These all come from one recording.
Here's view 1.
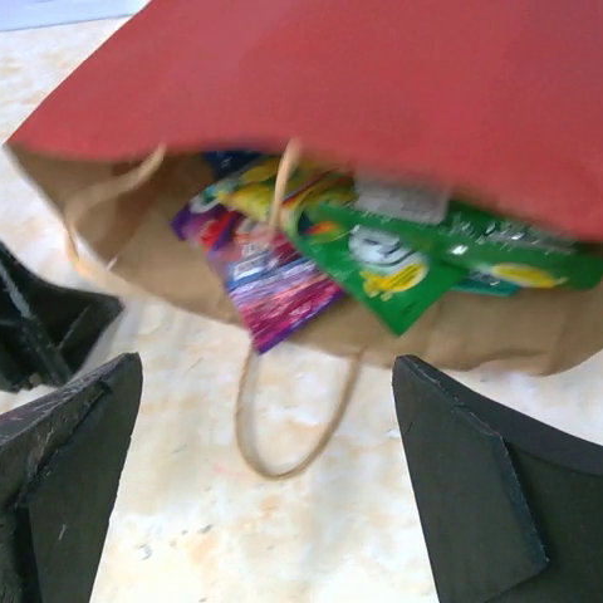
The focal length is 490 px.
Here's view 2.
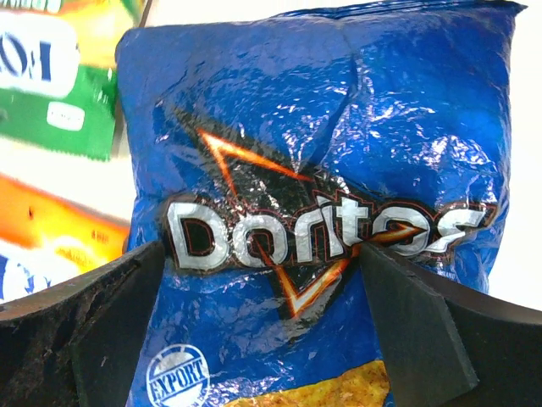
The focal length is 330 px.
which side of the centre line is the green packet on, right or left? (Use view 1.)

right

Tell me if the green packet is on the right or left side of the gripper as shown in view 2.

left

